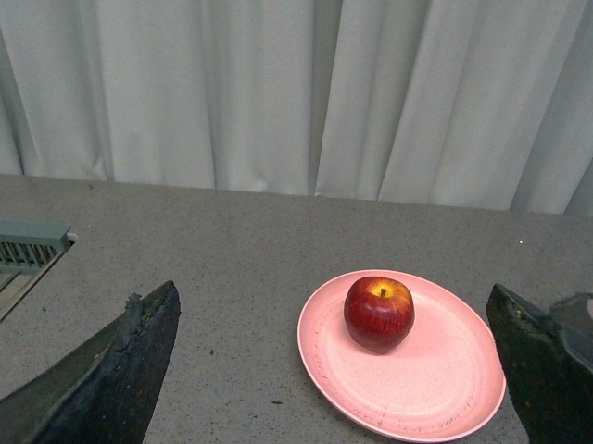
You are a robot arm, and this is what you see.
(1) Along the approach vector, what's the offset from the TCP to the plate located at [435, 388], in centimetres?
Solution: About 17.2 cm, forward only.
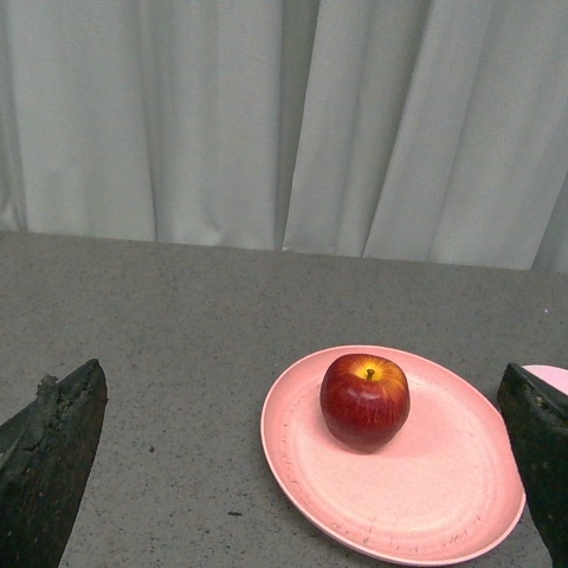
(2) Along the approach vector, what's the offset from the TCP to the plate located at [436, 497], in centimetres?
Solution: About 17.3 cm, forward only.
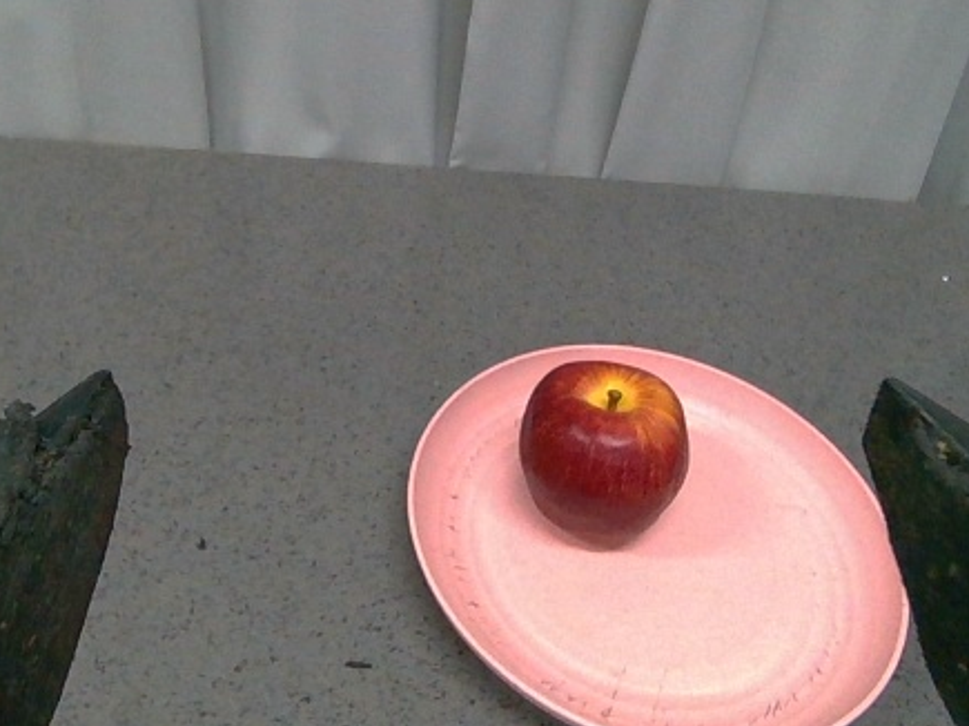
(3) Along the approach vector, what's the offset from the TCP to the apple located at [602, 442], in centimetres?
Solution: About 21.6 cm, forward only.
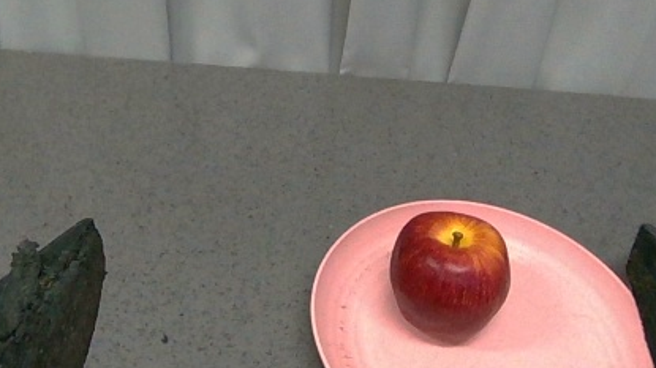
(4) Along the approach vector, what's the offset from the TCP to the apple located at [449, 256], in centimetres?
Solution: About 22.5 cm, forward only.
